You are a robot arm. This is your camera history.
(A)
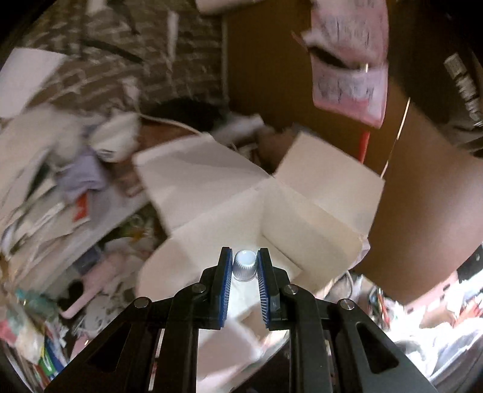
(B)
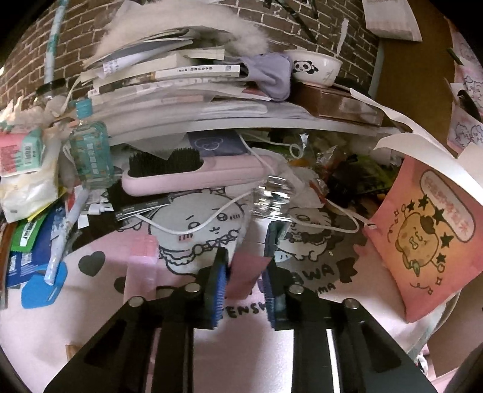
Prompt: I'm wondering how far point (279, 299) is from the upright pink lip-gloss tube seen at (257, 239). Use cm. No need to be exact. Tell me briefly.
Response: 3 cm or so.

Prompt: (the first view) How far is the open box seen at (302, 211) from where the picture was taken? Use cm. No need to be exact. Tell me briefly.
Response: Maybe 22 cm.

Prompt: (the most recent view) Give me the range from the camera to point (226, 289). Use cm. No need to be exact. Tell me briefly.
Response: About 11 cm from the camera.

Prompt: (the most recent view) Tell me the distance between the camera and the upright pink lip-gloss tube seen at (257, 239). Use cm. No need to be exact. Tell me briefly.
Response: Roughly 8 cm.

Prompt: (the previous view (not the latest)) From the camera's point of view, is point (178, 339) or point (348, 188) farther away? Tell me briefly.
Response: Point (348, 188), I'd say.

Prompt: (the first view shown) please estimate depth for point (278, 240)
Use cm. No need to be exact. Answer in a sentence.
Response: I'd estimate 30 cm.

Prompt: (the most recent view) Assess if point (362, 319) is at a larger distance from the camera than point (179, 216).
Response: No

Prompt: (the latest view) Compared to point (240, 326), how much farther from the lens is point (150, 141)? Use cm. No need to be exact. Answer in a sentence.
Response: It's 7 cm deeper.

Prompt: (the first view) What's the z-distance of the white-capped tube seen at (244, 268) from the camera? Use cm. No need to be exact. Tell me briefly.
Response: Close to 10 cm.

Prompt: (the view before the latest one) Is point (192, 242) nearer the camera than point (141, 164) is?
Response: Yes

